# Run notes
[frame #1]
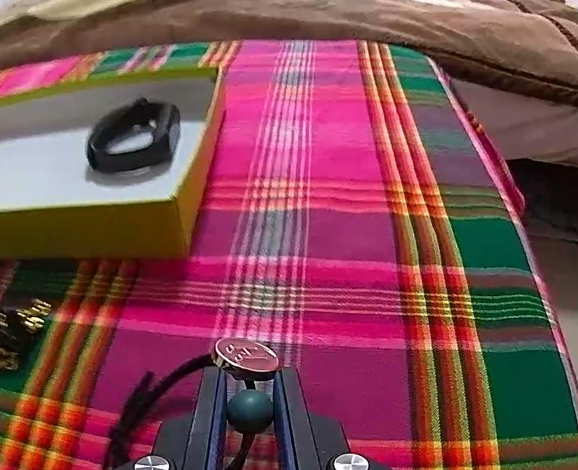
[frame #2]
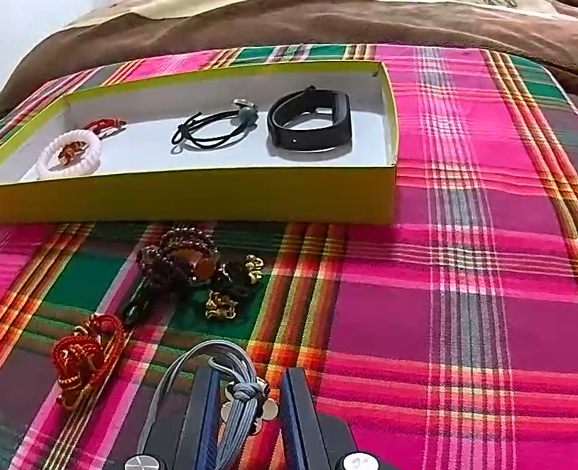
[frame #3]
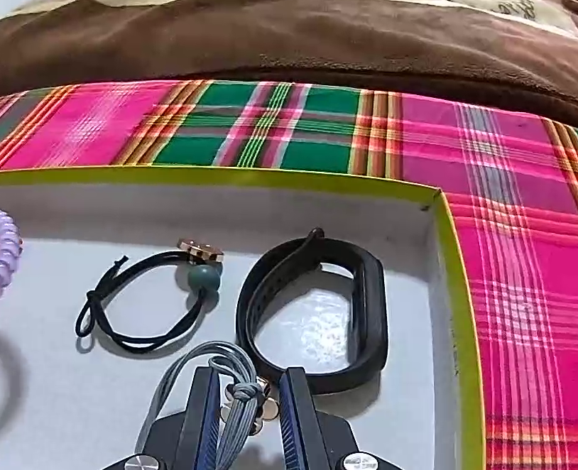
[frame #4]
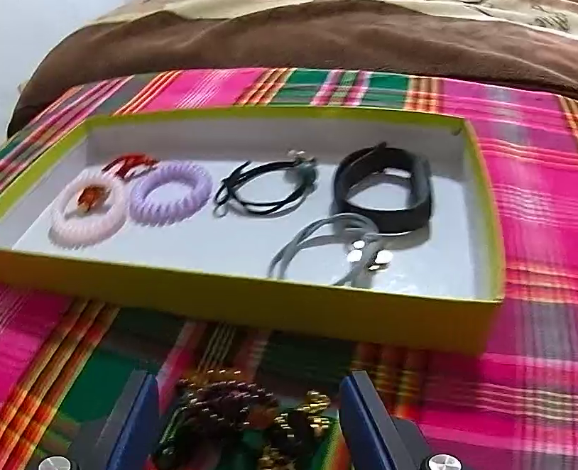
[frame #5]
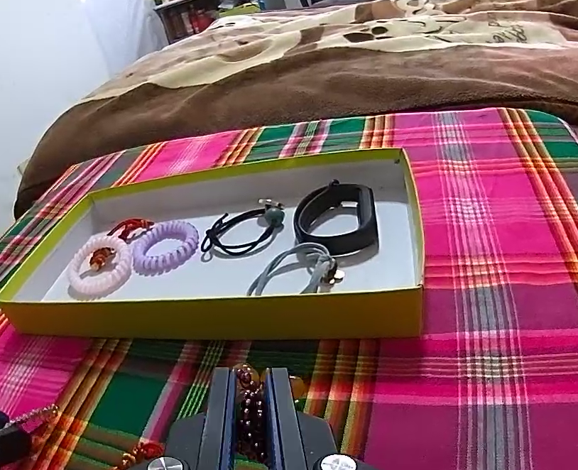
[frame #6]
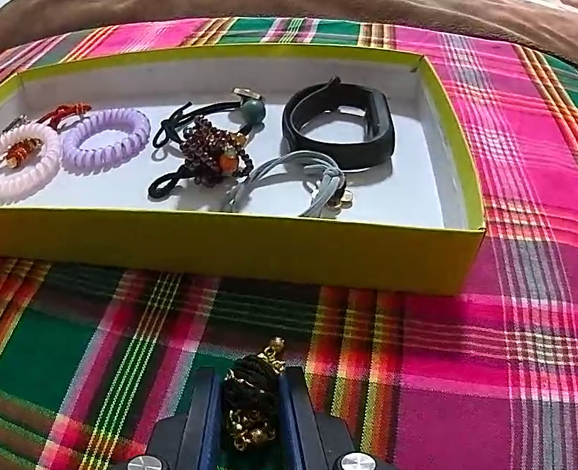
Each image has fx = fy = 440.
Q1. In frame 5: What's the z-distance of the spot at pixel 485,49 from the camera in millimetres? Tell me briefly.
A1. About 822 mm from the camera.

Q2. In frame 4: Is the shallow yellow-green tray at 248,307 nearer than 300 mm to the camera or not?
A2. yes

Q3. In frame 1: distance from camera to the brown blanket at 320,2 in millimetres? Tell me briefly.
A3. 782 mm.

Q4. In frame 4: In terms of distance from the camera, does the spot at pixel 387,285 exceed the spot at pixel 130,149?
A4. no

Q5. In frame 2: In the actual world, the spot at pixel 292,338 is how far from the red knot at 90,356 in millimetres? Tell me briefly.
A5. Close to 82 mm.

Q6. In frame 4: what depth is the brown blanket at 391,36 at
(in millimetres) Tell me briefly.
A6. Maybe 691 mm.

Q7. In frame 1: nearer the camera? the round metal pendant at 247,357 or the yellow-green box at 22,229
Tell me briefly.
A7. The round metal pendant is nearer.

